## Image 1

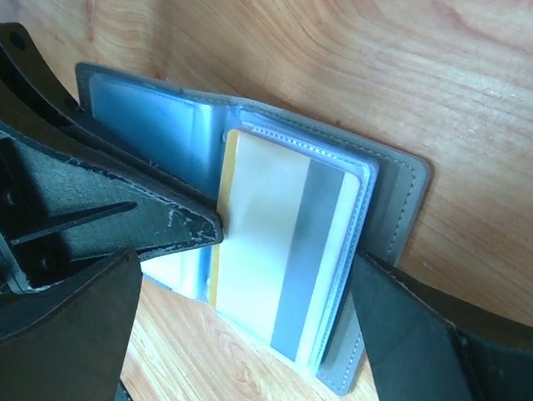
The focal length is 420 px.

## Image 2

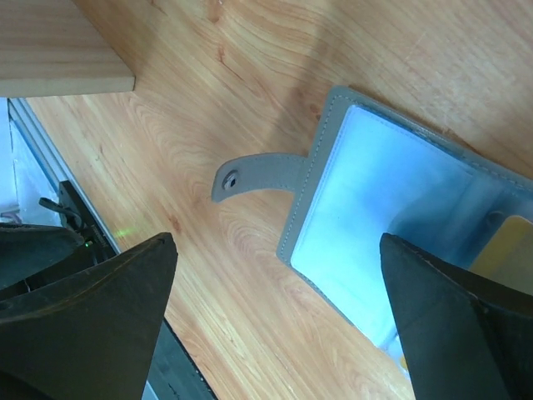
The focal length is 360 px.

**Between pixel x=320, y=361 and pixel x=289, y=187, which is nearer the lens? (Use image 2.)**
pixel x=289, y=187

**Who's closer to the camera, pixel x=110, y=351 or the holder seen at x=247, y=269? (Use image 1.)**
pixel x=110, y=351

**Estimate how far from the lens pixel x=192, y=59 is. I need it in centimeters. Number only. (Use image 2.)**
22.2

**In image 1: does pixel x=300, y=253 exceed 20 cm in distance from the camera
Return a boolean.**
false

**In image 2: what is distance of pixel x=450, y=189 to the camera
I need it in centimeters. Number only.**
12.2

